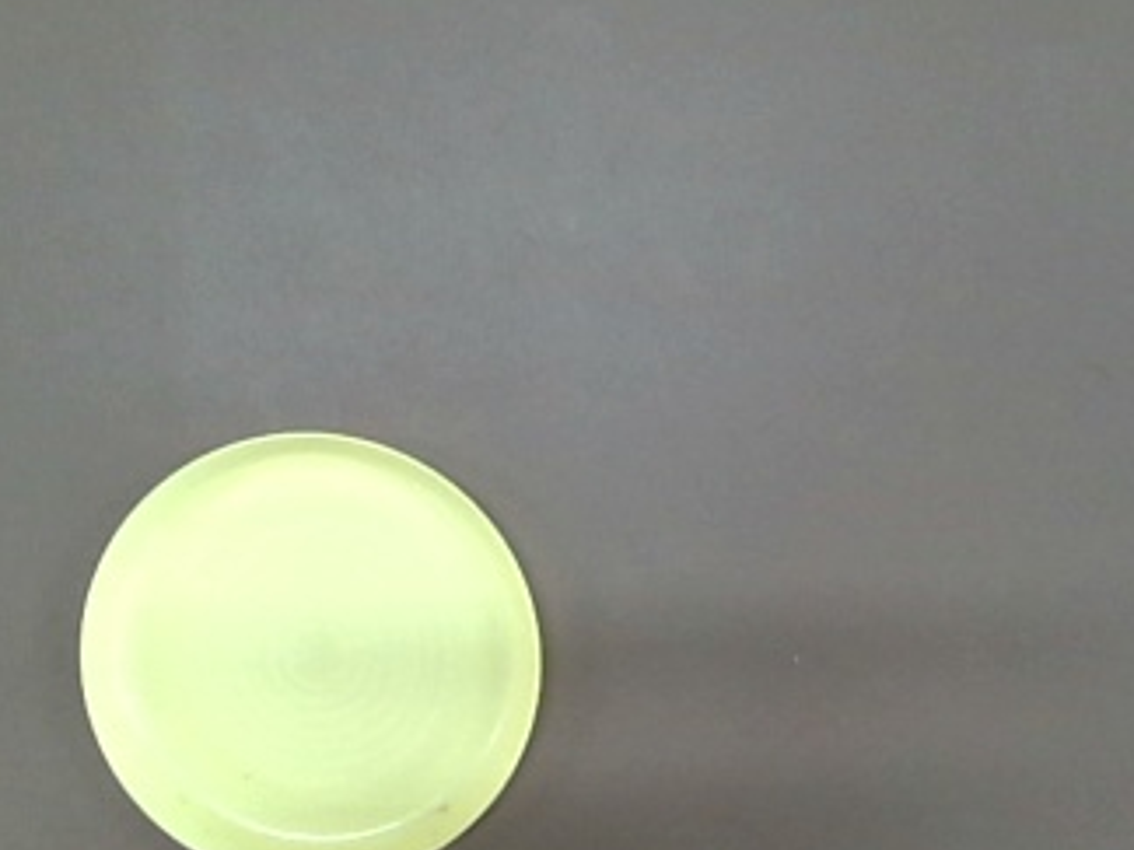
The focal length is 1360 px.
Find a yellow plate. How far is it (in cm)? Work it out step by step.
Location: (313, 659)
Edges: (78, 659), (540, 659)
Apparent size = 540 - 78 = 462 px
Actual size ≈ 18.8 cm
Depth = focal length * actual size / apparent size = 1360 * 18.8 / 462 = 55.3 cm
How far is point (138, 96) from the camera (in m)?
0.534
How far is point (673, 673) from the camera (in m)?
0.563
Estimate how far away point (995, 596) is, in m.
0.559
